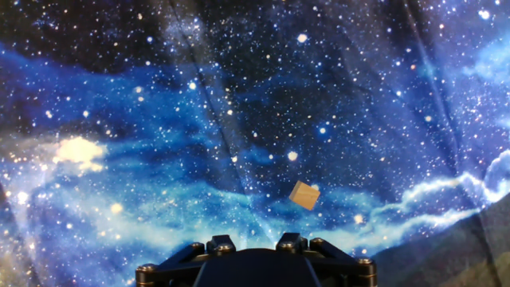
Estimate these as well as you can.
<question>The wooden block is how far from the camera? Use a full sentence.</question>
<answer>The wooden block sits 34 centimetres from the camera.</answer>
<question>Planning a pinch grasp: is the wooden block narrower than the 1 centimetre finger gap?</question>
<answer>no</answer>
